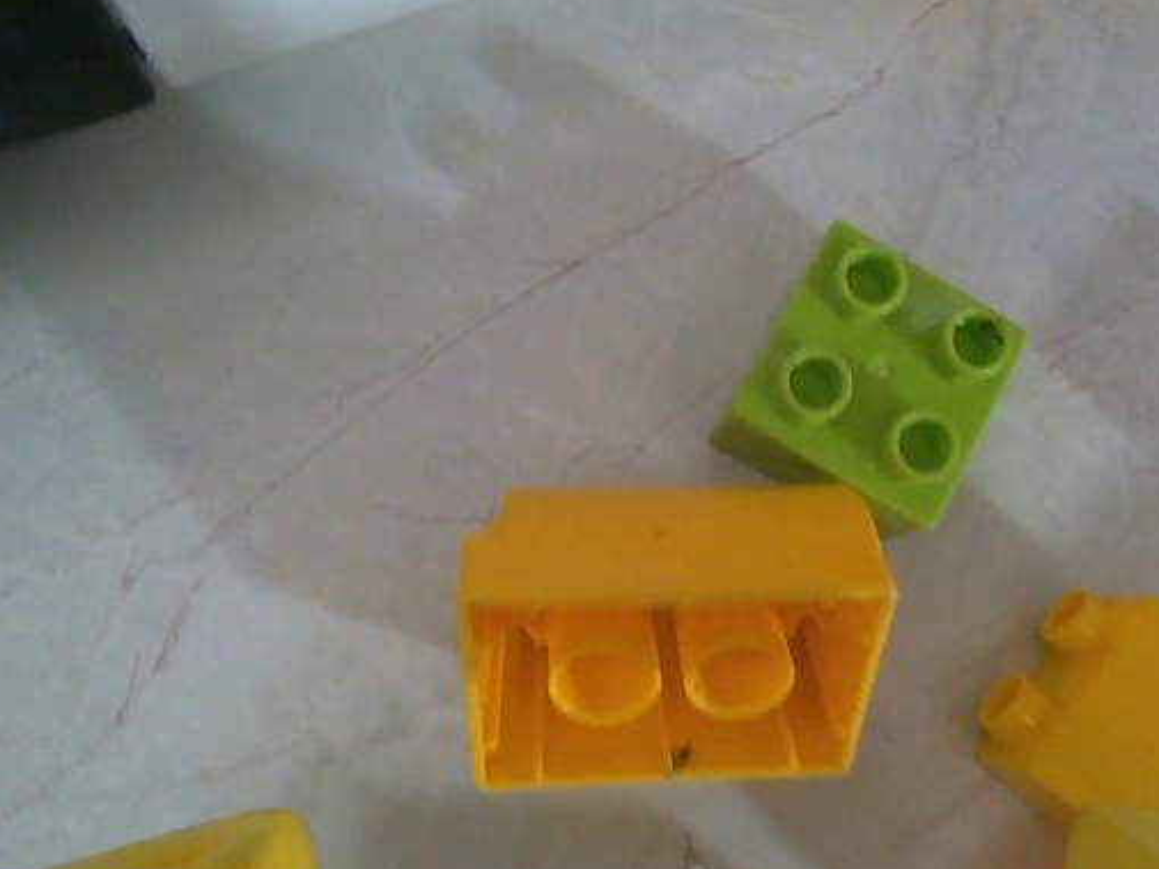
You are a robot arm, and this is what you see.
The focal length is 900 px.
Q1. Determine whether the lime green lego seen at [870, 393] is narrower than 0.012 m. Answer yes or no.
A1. No.

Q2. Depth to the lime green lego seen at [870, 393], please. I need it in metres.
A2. 0.119

